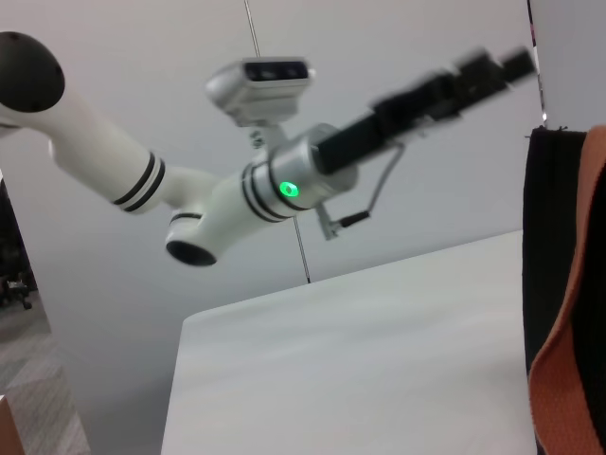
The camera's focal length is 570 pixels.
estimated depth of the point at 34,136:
78.9 cm
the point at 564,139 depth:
27.0 cm
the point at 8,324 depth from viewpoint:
448.0 cm
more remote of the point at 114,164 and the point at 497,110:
The point at 497,110
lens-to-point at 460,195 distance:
88.4 cm
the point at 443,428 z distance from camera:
39.6 cm
